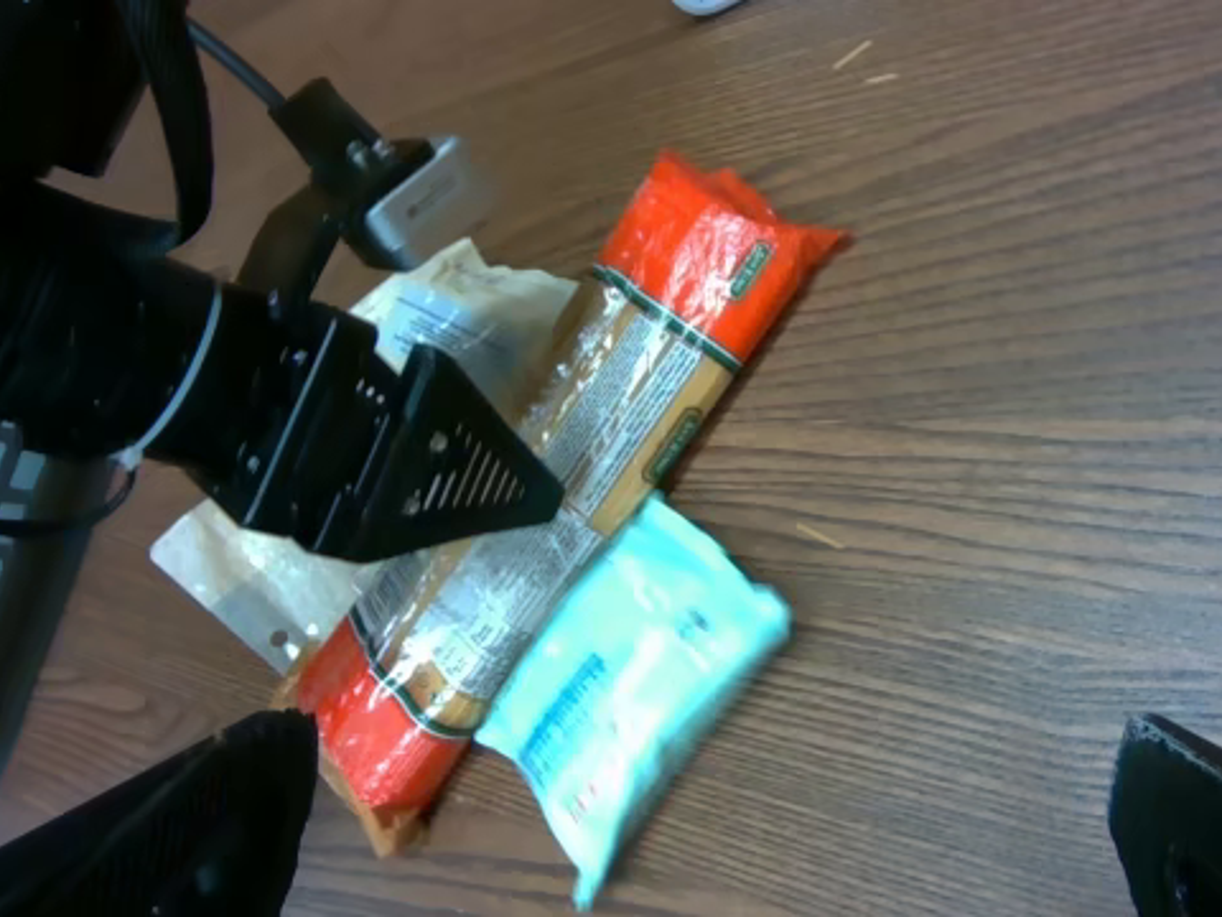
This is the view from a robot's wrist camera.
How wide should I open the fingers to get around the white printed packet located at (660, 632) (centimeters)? 6.9 cm
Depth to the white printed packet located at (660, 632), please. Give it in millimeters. 285 mm from the camera.
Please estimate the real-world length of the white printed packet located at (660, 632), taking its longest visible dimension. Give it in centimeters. I'd guess 11.0 cm.
